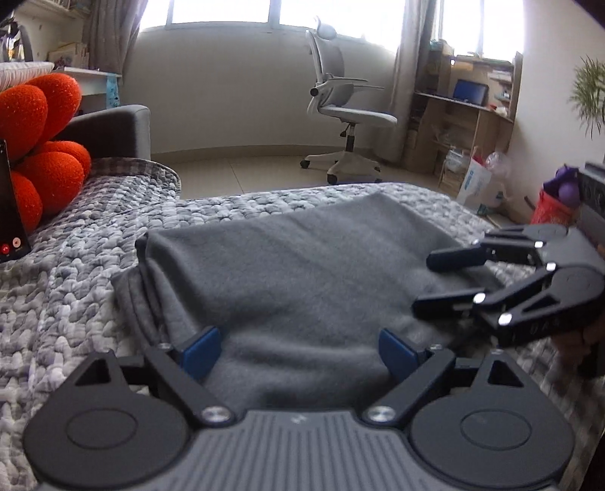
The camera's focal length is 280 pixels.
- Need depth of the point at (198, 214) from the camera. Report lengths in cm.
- about 31 cm
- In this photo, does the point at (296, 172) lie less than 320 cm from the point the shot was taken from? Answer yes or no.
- yes
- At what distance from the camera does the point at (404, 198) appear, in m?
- about 0.41 m
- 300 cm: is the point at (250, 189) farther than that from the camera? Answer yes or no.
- no
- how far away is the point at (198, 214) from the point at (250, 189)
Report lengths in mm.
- about 1266 mm
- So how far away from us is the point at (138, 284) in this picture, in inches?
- about 7 in
